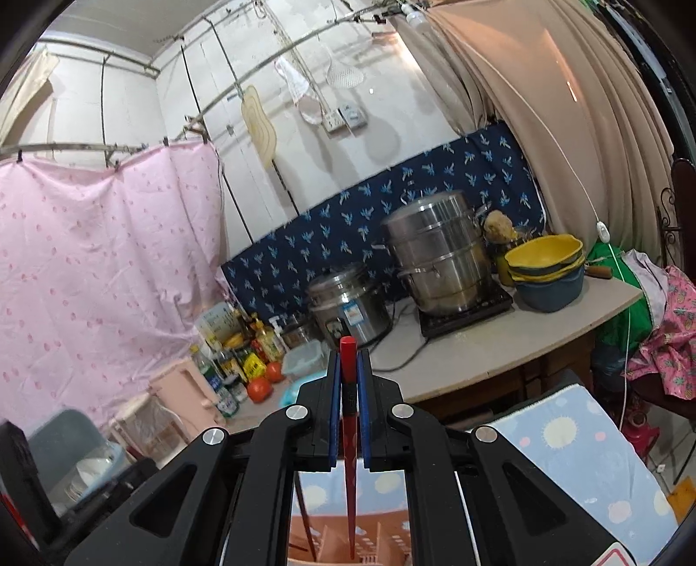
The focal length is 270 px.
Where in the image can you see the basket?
(383, 536)

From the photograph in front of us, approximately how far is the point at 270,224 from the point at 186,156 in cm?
57.0

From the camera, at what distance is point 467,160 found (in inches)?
35.04

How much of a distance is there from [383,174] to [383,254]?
323 millimetres

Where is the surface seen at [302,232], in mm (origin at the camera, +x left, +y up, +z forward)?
(201, 255, 1106)

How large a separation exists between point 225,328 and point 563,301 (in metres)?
1.280

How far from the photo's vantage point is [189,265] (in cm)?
102.1

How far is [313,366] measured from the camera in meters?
0.811

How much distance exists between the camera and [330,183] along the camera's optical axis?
113.5cm

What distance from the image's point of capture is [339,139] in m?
1.068

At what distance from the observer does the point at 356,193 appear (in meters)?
1.014

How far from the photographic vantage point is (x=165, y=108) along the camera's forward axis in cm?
111.7

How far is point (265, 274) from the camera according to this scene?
47.64 inches

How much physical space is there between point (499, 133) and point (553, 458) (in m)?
1.068

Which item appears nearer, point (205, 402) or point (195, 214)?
point (205, 402)

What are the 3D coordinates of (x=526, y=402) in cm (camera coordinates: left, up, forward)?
(-33.2, -20.7, 39.7)

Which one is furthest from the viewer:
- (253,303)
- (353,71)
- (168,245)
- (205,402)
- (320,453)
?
(253,303)
